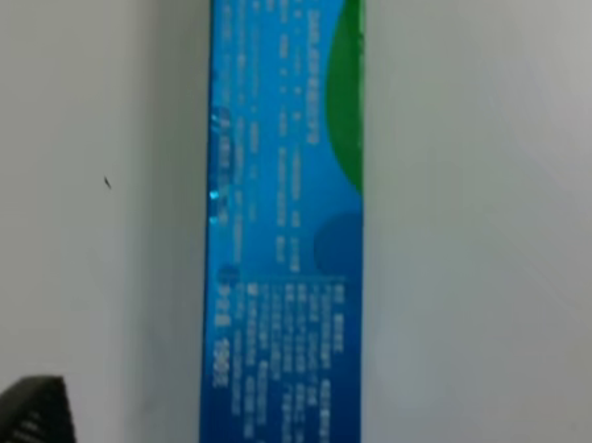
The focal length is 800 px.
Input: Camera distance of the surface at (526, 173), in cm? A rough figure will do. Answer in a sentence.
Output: The surface at (526, 173) has a depth from the camera of 26 centimetres.
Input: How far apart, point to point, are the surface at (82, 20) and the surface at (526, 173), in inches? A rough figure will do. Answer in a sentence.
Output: distance from the surface at (82, 20) to the surface at (526, 173) is roughly 6 inches
